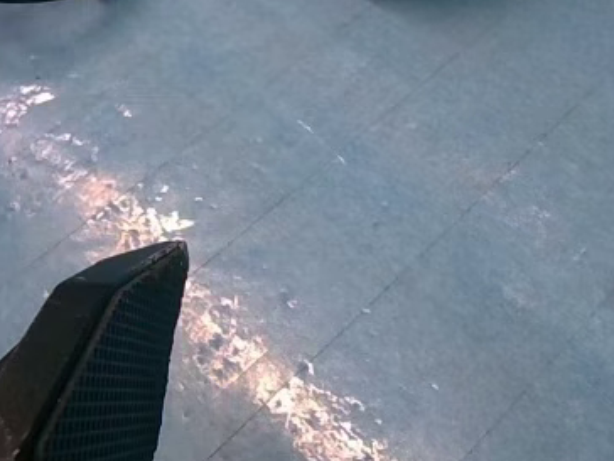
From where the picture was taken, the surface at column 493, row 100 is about 0.187 m away.
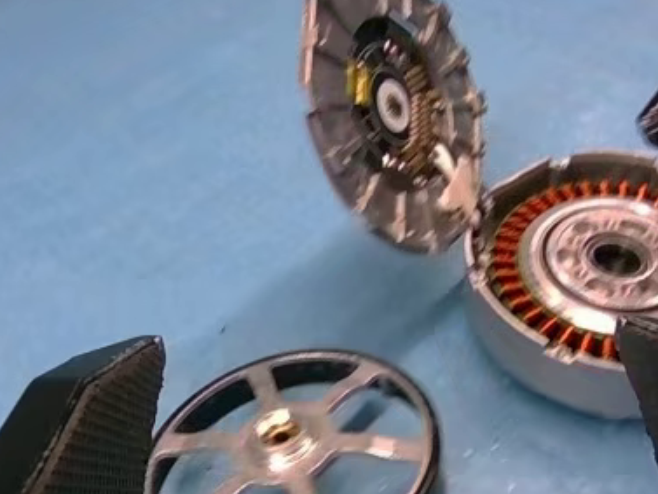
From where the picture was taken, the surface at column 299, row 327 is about 0.249 m away.
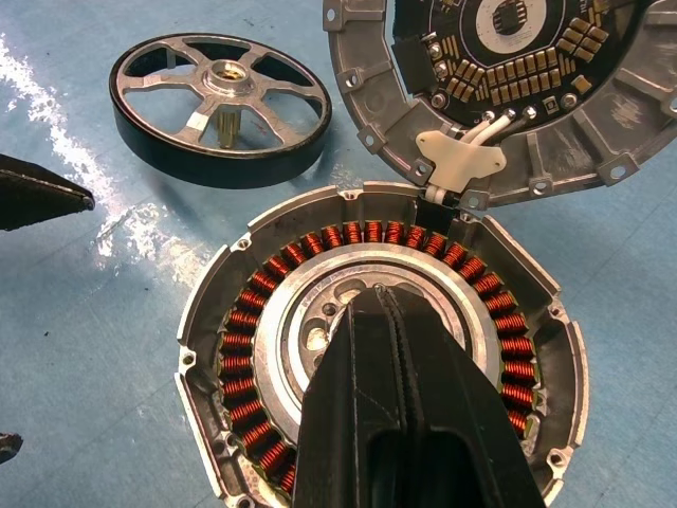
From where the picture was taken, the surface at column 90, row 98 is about 0.216 m away.
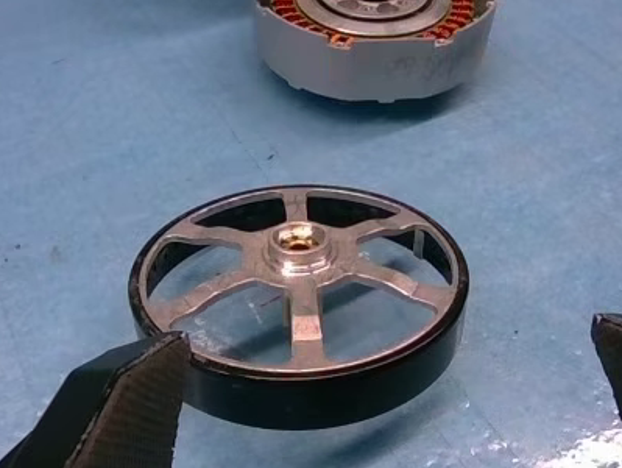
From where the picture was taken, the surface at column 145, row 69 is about 0.241 m away.
